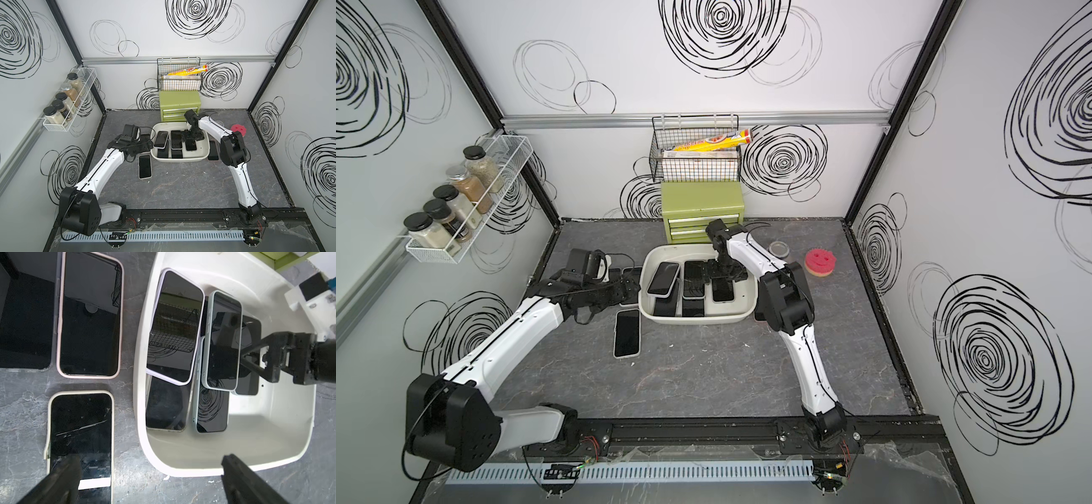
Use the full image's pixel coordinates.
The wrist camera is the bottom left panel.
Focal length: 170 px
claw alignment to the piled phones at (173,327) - 33mm right, 29mm up
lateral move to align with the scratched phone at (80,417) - 85mm left
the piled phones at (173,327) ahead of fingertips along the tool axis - 171mm
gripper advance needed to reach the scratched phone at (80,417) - 94mm
